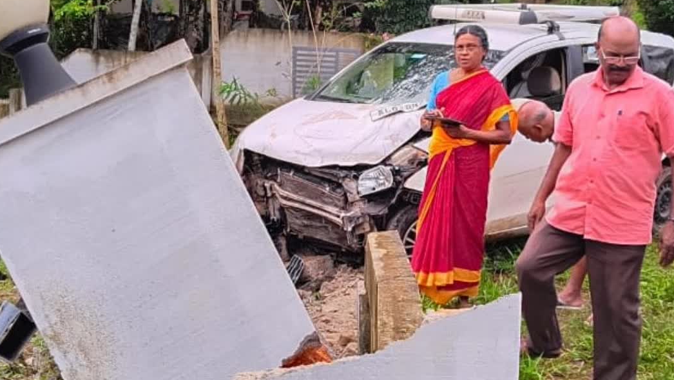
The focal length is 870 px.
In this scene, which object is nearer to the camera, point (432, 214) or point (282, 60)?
point (432, 214)

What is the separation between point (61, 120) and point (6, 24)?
438 mm

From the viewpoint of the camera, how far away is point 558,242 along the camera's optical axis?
3.87 metres

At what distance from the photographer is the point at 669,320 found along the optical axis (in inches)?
202

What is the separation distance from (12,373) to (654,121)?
10.7ft

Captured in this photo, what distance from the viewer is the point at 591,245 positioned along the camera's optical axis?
3769mm

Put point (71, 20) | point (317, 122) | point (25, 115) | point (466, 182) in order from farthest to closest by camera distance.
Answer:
point (71, 20) → point (317, 122) → point (466, 182) → point (25, 115)

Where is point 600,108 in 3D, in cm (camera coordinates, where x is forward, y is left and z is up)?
(367, -111, 34)

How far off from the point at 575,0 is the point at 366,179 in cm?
2230

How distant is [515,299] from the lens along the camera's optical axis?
6.65 ft

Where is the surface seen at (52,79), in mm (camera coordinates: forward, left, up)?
(2785, 901, 351)

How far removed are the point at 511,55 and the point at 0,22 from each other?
3987mm

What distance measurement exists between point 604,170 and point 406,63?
298 centimetres

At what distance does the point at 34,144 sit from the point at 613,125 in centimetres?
232

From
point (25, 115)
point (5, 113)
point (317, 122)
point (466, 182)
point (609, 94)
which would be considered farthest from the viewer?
point (5, 113)

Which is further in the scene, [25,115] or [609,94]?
[609,94]

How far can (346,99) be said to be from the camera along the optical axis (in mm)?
6357

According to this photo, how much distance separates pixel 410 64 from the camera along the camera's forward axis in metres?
6.44

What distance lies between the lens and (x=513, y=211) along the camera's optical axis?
607 centimetres

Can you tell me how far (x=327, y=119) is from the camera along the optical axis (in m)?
5.90

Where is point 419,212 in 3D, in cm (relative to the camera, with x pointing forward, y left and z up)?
(508, -48, -13)

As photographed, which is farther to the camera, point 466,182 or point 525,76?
point 525,76

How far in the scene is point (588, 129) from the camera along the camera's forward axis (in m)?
3.72
